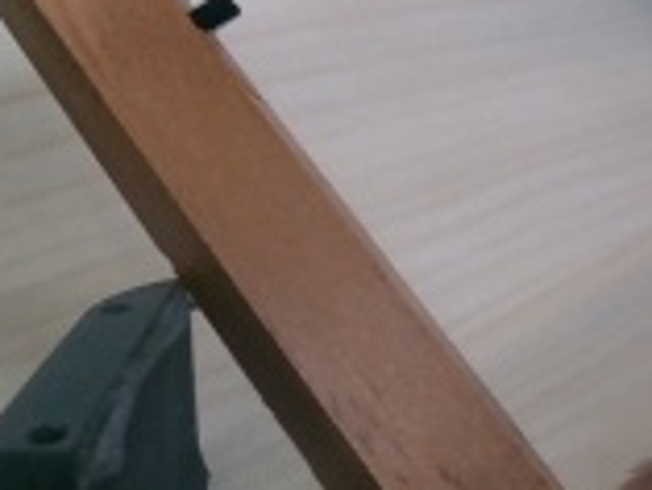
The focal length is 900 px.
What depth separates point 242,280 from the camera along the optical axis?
8.5 cm

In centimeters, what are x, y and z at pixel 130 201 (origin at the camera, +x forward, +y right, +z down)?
(9.4, -2.0, -0.4)

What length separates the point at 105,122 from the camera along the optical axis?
0.092 meters

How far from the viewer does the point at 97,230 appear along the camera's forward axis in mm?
153

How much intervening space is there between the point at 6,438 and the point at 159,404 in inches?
0.68

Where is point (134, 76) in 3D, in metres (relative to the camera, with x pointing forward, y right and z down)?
(0.095, -0.020, -0.017)

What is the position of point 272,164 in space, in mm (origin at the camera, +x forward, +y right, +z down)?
(95, -6, -8)

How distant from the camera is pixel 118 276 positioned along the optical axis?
14.8 centimetres

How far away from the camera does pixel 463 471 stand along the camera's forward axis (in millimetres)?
81

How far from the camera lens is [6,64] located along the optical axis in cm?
16.8

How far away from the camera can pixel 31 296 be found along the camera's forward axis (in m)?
0.140

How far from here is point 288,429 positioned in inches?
3.33

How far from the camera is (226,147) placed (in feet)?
0.310

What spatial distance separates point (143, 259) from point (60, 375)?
0.255 feet
